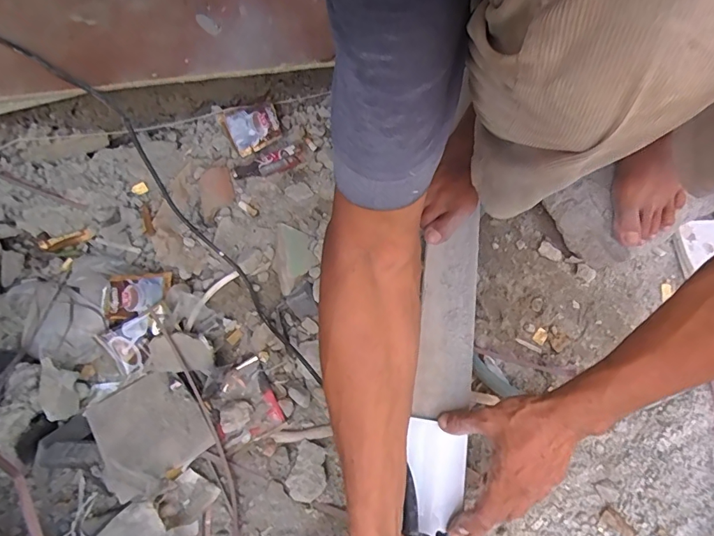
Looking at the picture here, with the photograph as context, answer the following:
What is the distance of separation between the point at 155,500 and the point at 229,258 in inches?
12.65

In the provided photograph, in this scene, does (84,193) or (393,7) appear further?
(84,193)

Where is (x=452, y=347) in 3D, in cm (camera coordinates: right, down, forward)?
(11.9, 9.8, 53.8)

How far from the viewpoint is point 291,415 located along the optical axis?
60.1 centimetres

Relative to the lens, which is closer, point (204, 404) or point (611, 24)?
point (611, 24)

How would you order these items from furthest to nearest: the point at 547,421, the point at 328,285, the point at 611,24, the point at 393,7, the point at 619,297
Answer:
1. the point at 619,297
2. the point at 547,421
3. the point at 328,285
4. the point at 393,7
5. the point at 611,24

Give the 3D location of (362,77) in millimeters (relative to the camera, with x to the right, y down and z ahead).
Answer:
(3, -107, 243)

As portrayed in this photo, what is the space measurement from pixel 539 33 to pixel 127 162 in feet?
2.141

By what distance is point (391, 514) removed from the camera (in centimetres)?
35.5

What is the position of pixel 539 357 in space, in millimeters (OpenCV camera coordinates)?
(257, 126, 613)

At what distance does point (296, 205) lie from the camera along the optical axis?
661 millimetres

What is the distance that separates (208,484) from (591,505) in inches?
18.89

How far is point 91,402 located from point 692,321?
0.697 metres

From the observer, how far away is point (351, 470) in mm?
348

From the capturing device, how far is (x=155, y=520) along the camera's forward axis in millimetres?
519

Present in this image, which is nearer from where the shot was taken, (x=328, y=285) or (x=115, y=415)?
(x=328, y=285)

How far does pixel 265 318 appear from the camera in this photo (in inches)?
25.00

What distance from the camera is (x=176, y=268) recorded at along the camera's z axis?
0.657 metres

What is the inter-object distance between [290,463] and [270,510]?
59 mm

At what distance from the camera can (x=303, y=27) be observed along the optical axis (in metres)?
0.602

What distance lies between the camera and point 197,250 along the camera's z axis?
0.661 metres

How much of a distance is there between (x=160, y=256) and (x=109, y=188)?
0.133 meters

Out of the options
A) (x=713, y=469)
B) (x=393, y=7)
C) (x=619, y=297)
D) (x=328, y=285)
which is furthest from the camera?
(x=619, y=297)
